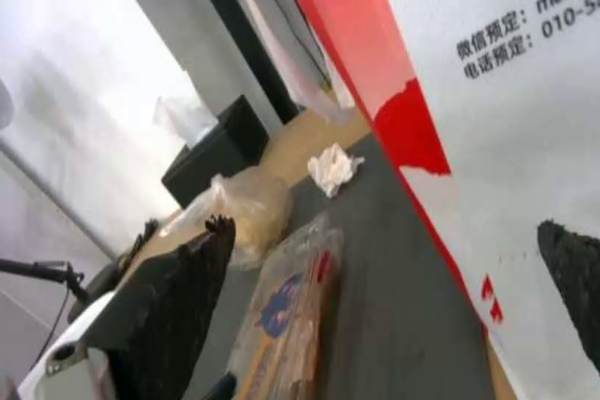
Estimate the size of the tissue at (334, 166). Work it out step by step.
Physical size ≈ 5.0 cm
Endpoints: (321, 153), (349, 181)
Apparent size = √((349 − 321)² + (181 − 153)²) = 40 px
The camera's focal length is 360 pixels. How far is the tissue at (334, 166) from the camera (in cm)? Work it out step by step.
Distance from the camera = focal length × physical size ÷ apparent size = 360 × 5.0 ÷ 40 = 45.0 cm
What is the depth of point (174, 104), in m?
0.748
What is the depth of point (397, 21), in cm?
12.4
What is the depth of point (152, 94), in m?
0.818
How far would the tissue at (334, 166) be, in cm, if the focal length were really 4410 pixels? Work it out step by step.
Distance from the camera = focal length × physical size ÷ apparent size = 4410 × 5.0 ÷ 40 = 551.2 cm
